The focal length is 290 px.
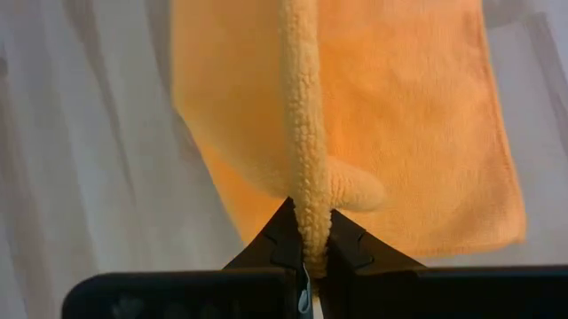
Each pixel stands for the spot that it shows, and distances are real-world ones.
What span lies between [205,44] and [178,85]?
0.036 meters

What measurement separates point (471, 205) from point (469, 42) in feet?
0.346

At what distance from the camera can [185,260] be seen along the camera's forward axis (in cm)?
21.6

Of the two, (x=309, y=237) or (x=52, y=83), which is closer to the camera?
(x=309, y=237)

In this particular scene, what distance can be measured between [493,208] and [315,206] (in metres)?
0.158

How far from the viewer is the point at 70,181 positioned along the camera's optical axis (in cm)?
23.2

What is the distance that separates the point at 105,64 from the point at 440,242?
28.0cm

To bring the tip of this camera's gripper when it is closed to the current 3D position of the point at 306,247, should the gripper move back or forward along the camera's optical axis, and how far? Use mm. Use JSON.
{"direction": "back", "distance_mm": 31}

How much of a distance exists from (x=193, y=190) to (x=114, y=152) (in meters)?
0.074

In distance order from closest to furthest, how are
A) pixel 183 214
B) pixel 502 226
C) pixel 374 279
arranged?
1. pixel 374 279
2. pixel 502 226
3. pixel 183 214

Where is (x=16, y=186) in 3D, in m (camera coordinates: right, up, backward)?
(-0.224, -0.023, -0.240)

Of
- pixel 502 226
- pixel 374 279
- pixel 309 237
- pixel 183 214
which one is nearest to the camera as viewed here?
pixel 374 279

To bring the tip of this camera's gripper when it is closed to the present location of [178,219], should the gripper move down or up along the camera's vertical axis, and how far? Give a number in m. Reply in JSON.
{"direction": "down", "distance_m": 0.027}

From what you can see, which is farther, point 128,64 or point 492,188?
point 128,64

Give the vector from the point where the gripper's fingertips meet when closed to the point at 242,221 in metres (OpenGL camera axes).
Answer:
(-0.039, -0.026, -0.096)

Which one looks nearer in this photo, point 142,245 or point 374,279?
point 374,279

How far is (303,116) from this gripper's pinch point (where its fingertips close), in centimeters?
3.8

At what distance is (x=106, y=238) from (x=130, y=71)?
13.4 centimetres

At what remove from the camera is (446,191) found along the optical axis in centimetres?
18.5

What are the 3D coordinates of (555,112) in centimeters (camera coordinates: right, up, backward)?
(17.0, 2.9, -18.0)

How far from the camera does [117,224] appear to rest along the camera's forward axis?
22.5cm

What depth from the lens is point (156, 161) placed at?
8.70 inches

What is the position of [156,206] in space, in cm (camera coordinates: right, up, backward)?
(-9.7, -3.6, -22.0)

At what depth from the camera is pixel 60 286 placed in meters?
0.232

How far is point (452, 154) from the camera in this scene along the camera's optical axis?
18.6 centimetres

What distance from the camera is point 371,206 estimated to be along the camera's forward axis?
186mm

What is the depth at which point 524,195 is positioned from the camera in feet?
0.596
